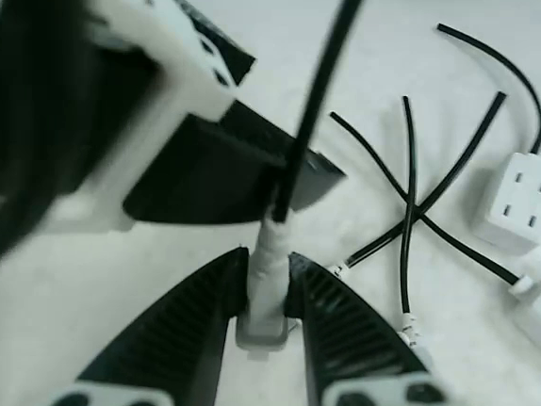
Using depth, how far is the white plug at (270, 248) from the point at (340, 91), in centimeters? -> Close to 18.4 centimeters.
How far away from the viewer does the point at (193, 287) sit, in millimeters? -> Somewhere near 111 millimeters.
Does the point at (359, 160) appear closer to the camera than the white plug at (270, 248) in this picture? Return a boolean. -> False
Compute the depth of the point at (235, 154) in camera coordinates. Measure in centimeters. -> About 9.1 centimeters.
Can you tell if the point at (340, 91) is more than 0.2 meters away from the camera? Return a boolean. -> True
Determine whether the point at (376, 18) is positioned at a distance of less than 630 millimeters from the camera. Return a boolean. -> True
